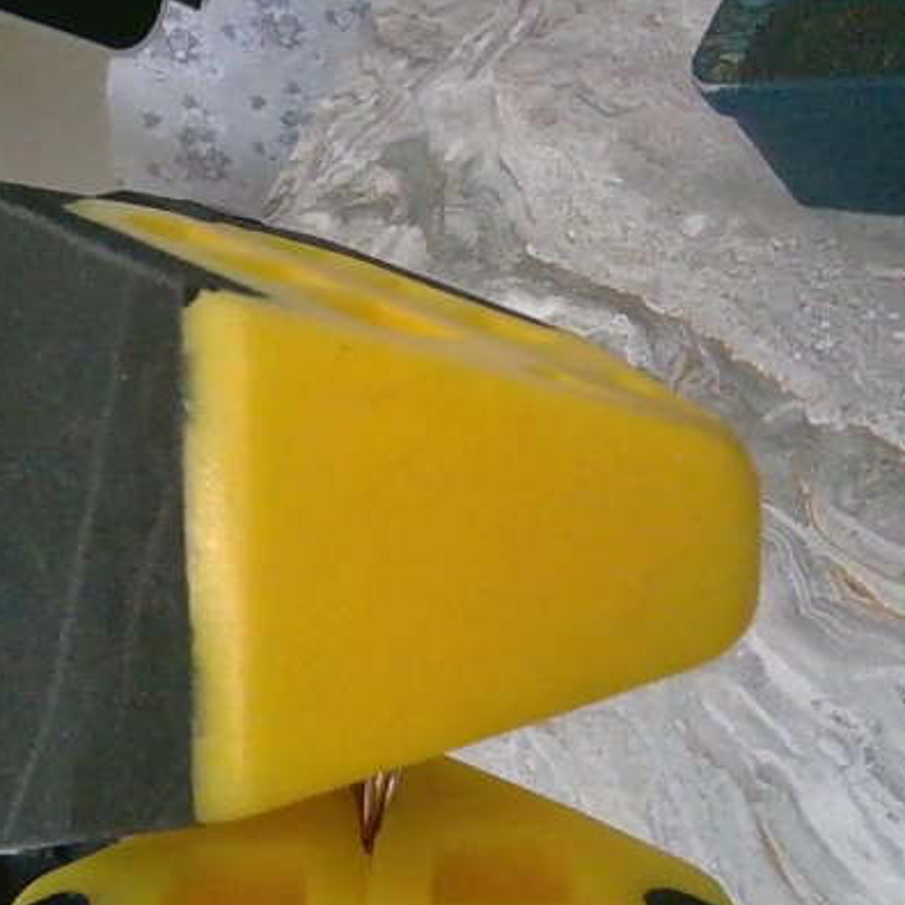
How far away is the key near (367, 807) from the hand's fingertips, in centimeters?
Roughly 1.7 centimeters
